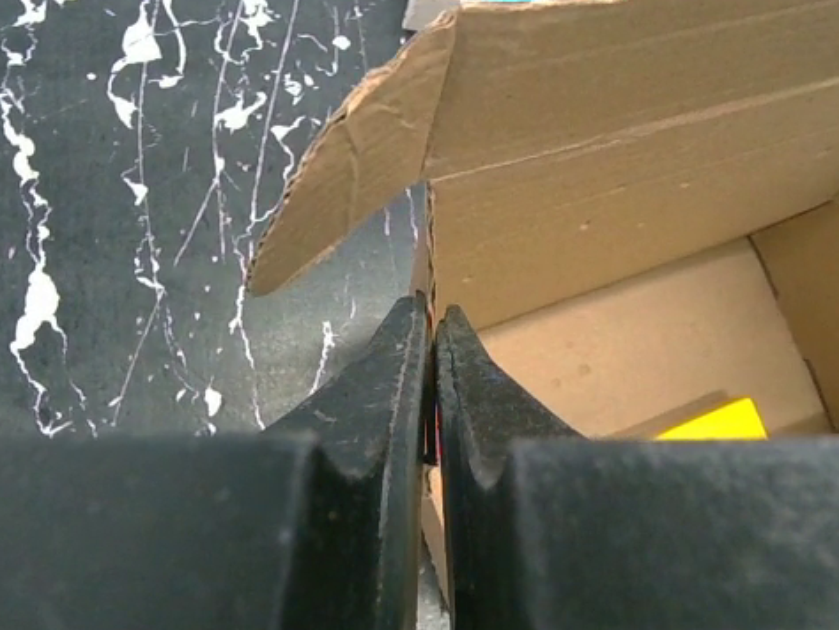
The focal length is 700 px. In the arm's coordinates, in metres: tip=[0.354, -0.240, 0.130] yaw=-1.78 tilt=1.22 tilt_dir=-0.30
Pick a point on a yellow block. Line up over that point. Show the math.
Yellow block: at (733, 422)
Going straight down, the gripper lands at: (361, 385)
Gap right in the image ≈ 0.136 m
Gap up in the image ≈ -0.012 m
Image right, in the arm's axes = (cos(yaw), sin(yaw)) = (cos(-1.78), sin(-1.78)) = (-0.208, -0.978)
Image up, in the arm's axes = (-sin(yaw), cos(yaw)) = (0.978, -0.208)
Move = gap right × image right + gap up × image up = 0.136 × (-0.208, -0.978) + (-0.012) × (0.978, -0.208) = (-0.040, -0.131) m
Goal = tip + move = (0.354, -0.240) + (-0.040, -0.131) = (0.314, -0.371) m
Distance to move = √((-0.040)² + (-0.131)²) = 0.137 m
Already lined up (within 0.02 m)? 0.137 ≥ 0.02, so no
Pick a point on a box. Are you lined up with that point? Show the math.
Box: at (648, 165)
Going straight down, the gripper lands at: (361, 385)
Gap right in the image ≈ 0.049 m
Gap up in the image ≈ 0.038 m
Image right, in the arm's axes = (cos(yaw), sin(yaw)) = (cos(-1.78), sin(-1.78)) = (-0.208, -0.978)
Image up, in the arm's axes = (-sin(yaw), cos(yaw)) = (0.978, -0.208)
Move = gap right × image right + gap up × image up = 0.049 × (-0.208, -0.978) + 0.038 × (0.978, -0.208) = (0.027, -0.056) m
Goal = tip + move = (0.354, -0.240) + (0.027, -0.056) = (0.381, -0.296) m
Distance to move = √(0.027² + (-0.056)²) = 0.062 m
Lined up (within 0.02 m)? 0.062 ≥ 0.02, so no
